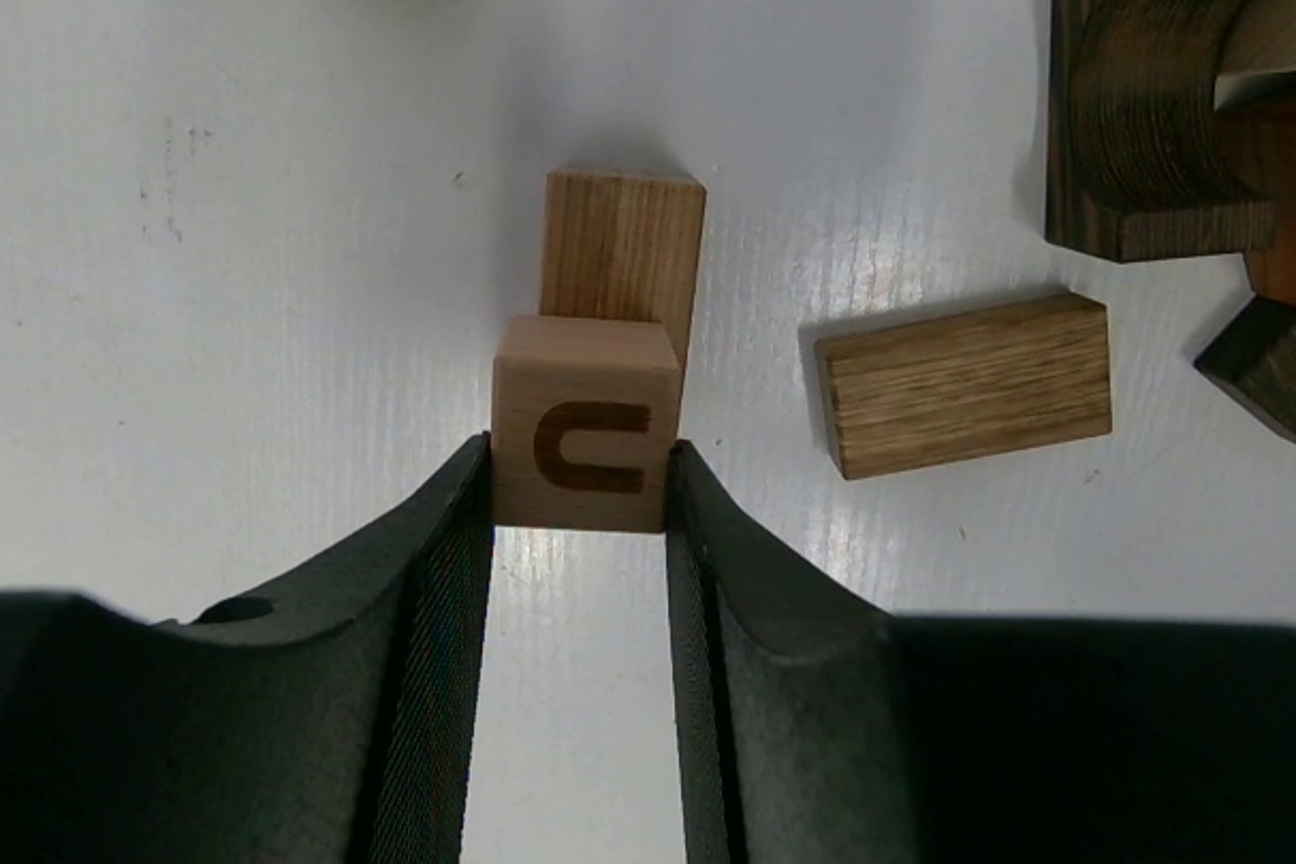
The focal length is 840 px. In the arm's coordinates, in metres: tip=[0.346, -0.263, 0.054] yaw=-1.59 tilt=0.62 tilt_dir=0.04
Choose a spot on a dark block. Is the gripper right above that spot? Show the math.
Dark block: pixel (1154, 97)
Where the gripper would land: (582, 456)
Offset right in the picture ~ 0.110 m
Offset up in the picture ~ 0.065 m
Picture right, in the arm's axes = (cos(yaw), sin(yaw)) = (cos(-1.59), sin(-1.59)) = (-0.019, -1.000)
Picture up, in the arm's axes = (-sin(yaw), cos(yaw)) = (1.000, -0.019)
Move = offset right * picture right + offset up * picture up = 0.110 * (-0.019, -1.000) + 0.065 * (1.000, -0.019) = (0.063, -0.111) m
Goal = tip + move = (0.346, -0.263) + (0.063, -0.111) = (0.409, -0.374) m
Length of the move = sqrt(0.063**2 + (-0.111)**2) = 0.128 m
Lined up (within 0.02 m)? 0.128 >= 0.02, so no
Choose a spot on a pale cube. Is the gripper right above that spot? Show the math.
Pale cube: pixel (588, 400)
Where the gripper would land: (582, 456)
Offset right in the picture ~ 0.002 m
Offset up in the picture ~ 0.015 m
Picture right, in the arm's axes = (cos(yaw), sin(yaw)) = (cos(-1.59), sin(-1.59)) = (-0.019, -1.000)
Picture up, in the arm's axes = (-sin(yaw), cos(yaw)) = (1.000, -0.019)
Move = offset right * picture right + offset up * picture up = 0.002 * (-0.019, -1.000) + 0.015 * (1.000, -0.019) = (0.015, -0.002) m
Goal = tip + move = (0.346, -0.263) + (0.015, -0.002) = (0.361, -0.265) m
Length of the move = sqrt(0.015**2 + (-0.002)**2) = 0.015 m
Lined up (within 0.02 m)? 0.015 < 0.02, so yes
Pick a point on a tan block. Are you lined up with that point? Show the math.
Tan block: pixel (624, 244)
Where the gripper would land: (582, 456)
Offset right in the picture ~ 0.006 m
Offset up in the picture ~ 0.036 m
Picture right, in the arm's axes = (cos(yaw), sin(yaw)) = (cos(-1.59), sin(-1.59)) = (-0.019, -1.000)
Picture up, in the arm's axes = (-sin(yaw), cos(yaw)) = (1.000, -0.019)
Move = offset right * picture right + offset up * picture up = 0.006 * (-0.019, -1.000) + 0.036 * (1.000, -0.019) = (0.036, -0.007) m
Goal = tip + move = (0.346, -0.263) + (0.036, -0.007) = (0.382, -0.270) m
Length of the move = sqrt(0.036**2 + (-0.007)**2) = 0.037 m
Lined up (within 0.02 m)? 0.037 >= 0.02, so no
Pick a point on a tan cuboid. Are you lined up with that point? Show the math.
Tan cuboid: pixel (966, 385)
Where the gripper would land: (582, 456)
Offset right in the picture ~ 0.079 m
Offset up in the picture ~ 0.006 m
Picture right, in the arm's axes = (cos(yaw), sin(yaw)) = (cos(-1.59), sin(-1.59)) = (-0.019, -1.000)
Picture up, in the arm's axes = (-sin(yaw), cos(yaw)) = (1.000, -0.019)
Move = offset right * picture right + offset up * picture up = 0.079 * (-0.019, -1.000) + 0.006 * (1.000, -0.019) = (0.004, -0.079) m
Goal = tip + move = (0.346, -0.263) + (0.004, -0.079) = (0.350, -0.342) m
Length of the move = sqrt(0.004**2 + (-0.079)**2) = 0.079 m
Lined up (within 0.02 m)? 0.079 >= 0.02, so no
